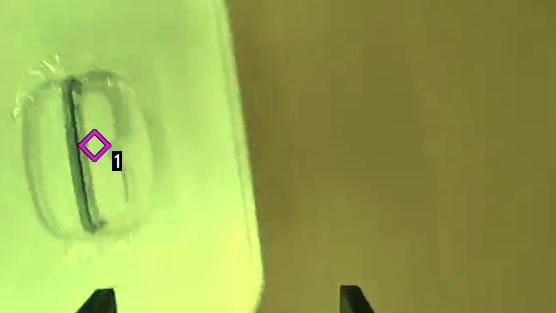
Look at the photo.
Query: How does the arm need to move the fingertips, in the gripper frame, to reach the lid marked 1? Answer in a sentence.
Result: It needs 11.0cm left, 4.8cm up and 13.4cm forward.
